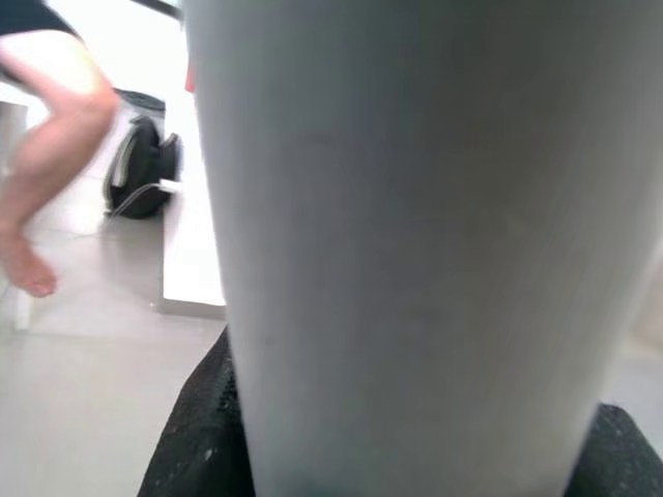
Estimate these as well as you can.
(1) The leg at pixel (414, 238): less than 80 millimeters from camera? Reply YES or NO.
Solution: YES.
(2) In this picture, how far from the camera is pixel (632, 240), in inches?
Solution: About 2.1 inches.
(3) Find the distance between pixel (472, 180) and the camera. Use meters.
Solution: About 0.047 meters.
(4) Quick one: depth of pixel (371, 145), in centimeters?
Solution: About 4.7 centimeters.
